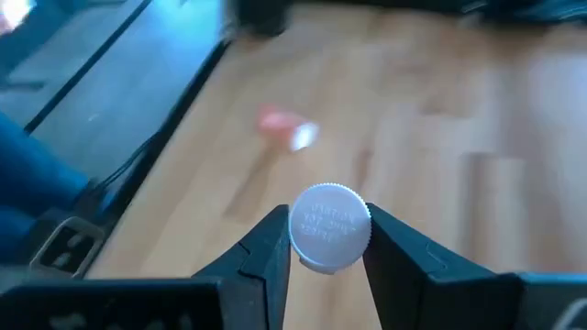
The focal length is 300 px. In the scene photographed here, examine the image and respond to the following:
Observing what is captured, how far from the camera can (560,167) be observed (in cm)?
27.7

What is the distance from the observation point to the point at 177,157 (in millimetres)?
328

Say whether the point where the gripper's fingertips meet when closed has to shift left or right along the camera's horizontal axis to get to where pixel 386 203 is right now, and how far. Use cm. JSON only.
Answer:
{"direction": "right", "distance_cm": 7.1}

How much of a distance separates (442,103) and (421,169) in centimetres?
9.1

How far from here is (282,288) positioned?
8.1cm

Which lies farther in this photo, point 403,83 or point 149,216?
point 403,83

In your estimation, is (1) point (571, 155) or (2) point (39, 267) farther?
(1) point (571, 155)

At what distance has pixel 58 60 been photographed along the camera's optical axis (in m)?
1.788

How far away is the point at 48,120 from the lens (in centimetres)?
153.4

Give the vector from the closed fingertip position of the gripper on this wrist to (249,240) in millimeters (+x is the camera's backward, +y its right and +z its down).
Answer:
(34, -23, 1)

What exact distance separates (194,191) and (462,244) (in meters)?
0.254

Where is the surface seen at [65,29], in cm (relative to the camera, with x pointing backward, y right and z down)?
(-195.6, -155.1, -90.1)

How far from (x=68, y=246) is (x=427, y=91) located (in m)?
0.386

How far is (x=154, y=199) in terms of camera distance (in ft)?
0.996

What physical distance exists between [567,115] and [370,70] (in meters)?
0.209

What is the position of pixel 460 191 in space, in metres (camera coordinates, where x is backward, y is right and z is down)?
(-0.275, 0.150, 0.024)

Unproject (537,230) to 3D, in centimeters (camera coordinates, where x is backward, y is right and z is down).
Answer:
(-25.0, 20.2, 5.5)

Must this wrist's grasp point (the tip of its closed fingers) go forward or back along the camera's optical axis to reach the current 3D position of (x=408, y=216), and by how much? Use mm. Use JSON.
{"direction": "forward", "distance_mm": 159}

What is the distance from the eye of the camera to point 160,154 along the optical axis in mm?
333

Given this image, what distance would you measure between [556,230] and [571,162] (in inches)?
2.99

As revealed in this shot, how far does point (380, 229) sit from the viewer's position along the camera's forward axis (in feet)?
0.276

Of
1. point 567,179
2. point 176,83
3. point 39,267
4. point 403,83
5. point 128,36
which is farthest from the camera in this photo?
point 128,36

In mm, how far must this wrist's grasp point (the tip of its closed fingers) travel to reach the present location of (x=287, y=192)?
185

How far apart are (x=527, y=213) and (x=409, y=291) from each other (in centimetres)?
26.0

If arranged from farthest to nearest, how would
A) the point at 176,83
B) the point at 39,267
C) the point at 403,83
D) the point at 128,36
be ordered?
the point at 128,36
the point at 176,83
the point at 403,83
the point at 39,267

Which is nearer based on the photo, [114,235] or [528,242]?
[528,242]

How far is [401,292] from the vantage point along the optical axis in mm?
71
